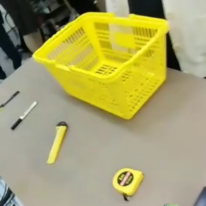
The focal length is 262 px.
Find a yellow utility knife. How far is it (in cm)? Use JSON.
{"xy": [56, 141], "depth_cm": 78.8}
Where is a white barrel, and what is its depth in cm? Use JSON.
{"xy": [24, 115], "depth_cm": 101.7}
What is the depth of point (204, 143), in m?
0.568
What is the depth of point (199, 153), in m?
0.560
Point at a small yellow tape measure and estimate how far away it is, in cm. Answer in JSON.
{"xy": [127, 181], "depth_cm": 57.0}
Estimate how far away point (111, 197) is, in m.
0.613
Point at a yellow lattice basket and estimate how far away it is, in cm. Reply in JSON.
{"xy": [105, 62], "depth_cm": 90.9}
